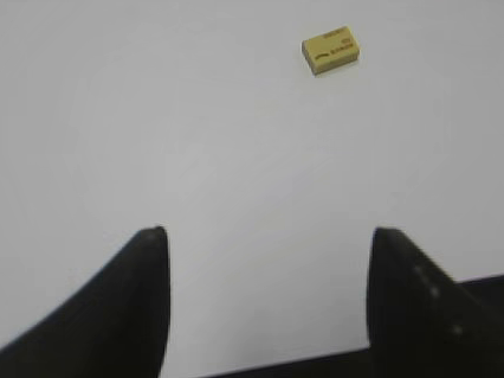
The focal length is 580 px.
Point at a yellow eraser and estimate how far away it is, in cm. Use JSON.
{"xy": [334, 49], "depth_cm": 37.1}
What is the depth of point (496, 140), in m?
0.355
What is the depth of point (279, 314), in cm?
31.1
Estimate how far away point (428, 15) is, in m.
0.395
